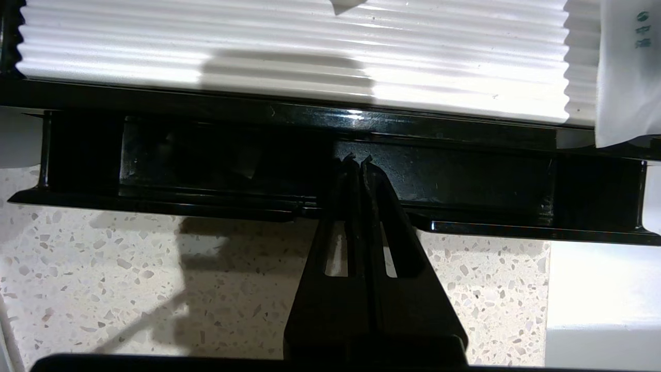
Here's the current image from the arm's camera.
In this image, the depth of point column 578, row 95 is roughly 0.10 metres.
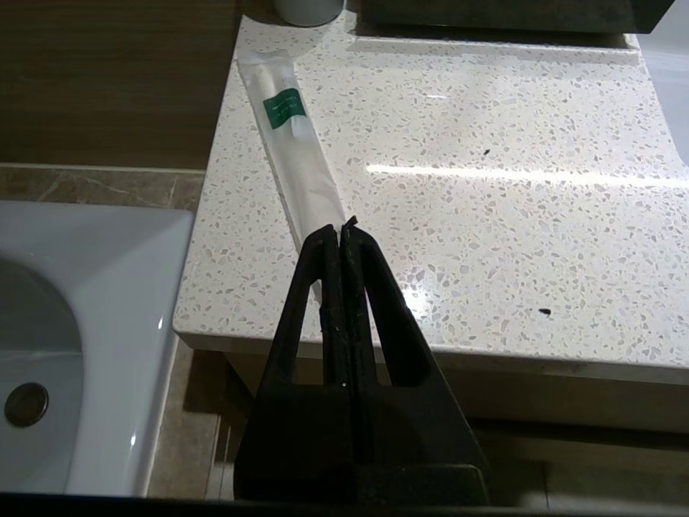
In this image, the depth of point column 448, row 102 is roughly 0.35 metres.
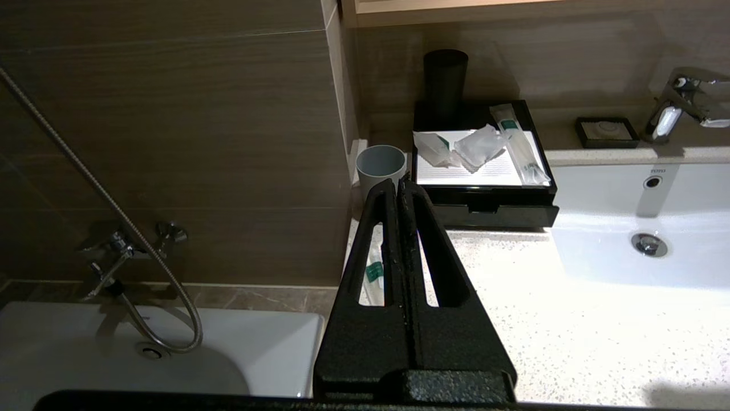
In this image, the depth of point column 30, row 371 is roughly 0.77 metres.
